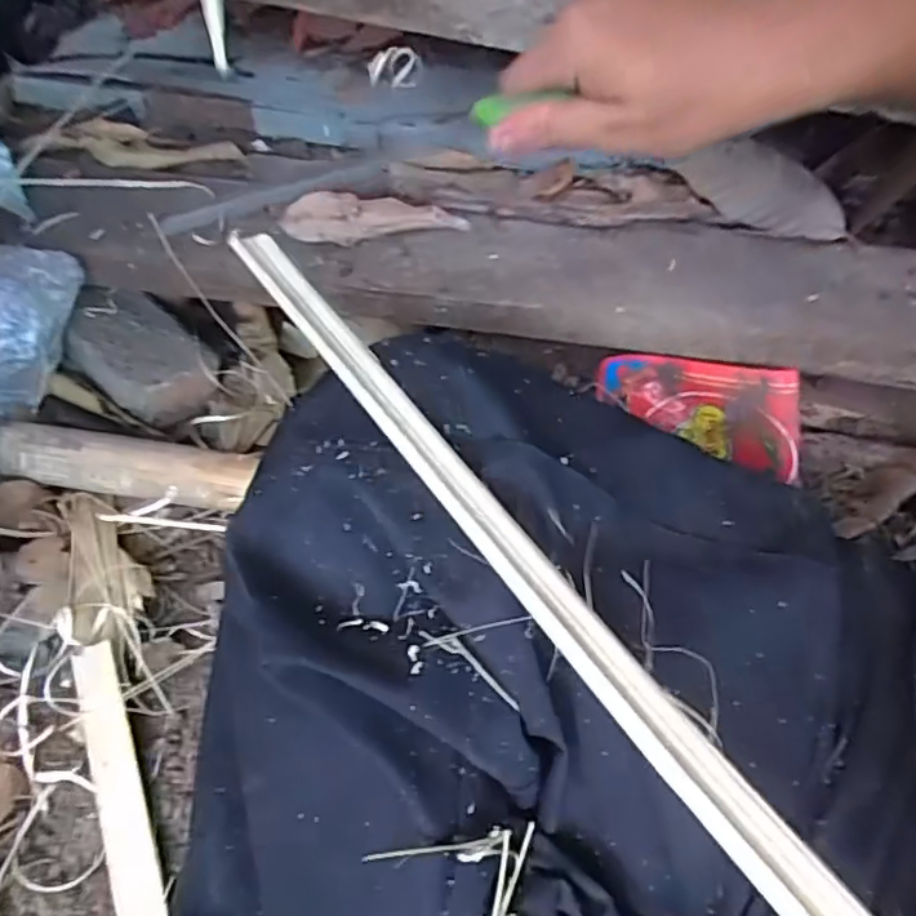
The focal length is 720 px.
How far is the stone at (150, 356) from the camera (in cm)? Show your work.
Edges: (76, 302), (207, 406)
Physical size ≈ 14.0 cm
Apparent size = √((207 − 76)² + (406 − 302)²) = 167 px
Depth = focal length × physical size ÷ apparent size = 720 × 14.0 ÷ 167 = 60.4 cm
